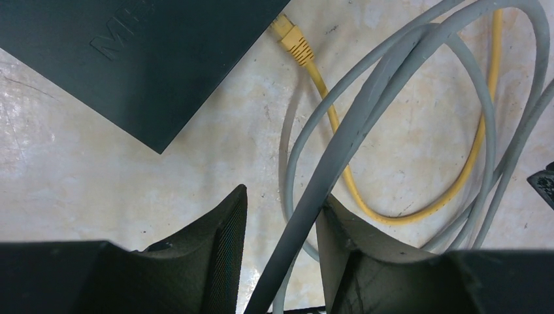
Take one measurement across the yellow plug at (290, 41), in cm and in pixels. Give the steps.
Actual size ≈ 1.3 cm
Edge pixels: (284, 47), (301, 32)
Size in the image = √((301 - 284)² + (47 - 32)²) = 23 px
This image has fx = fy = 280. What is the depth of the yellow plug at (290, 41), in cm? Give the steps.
Depth = focal length · actual size / size in the image = 280 · 1.3 / 23 = 15.8 cm
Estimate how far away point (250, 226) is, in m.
0.211
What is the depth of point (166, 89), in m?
0.143
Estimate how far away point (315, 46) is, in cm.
18.7
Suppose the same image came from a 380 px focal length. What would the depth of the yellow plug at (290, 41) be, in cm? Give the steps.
Depth = focal length · actual size / size in the image = 380 · 1.3 / 23 = 21.5 cm
